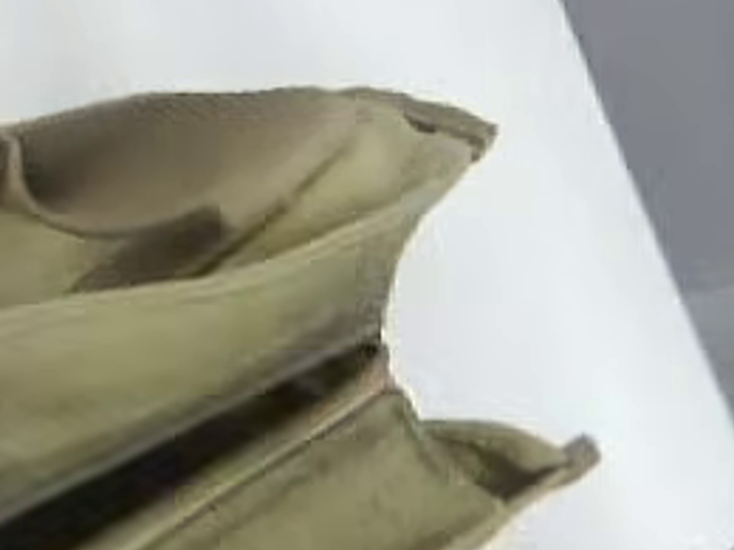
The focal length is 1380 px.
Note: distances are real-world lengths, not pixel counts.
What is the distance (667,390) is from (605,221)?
85 mm

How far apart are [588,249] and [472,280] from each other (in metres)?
0.10

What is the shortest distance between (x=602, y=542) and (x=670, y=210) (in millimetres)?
289

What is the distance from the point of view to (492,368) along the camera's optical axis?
0.54m

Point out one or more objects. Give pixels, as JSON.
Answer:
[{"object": "zipper", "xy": [176, 511]}]

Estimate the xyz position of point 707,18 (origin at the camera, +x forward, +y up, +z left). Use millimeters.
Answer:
(755, 133, -174)

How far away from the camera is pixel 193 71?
418 mm

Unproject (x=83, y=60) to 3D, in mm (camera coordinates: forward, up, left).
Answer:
(376, 59, 78)

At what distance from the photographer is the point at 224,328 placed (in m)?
0.20

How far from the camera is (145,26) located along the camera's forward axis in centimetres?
40.2

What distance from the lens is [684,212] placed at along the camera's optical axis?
822 millimetres

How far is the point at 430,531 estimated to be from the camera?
24.4cm

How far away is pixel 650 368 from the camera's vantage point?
0.65 m

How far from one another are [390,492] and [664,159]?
600 millimetres

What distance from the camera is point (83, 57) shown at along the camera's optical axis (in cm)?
37.6
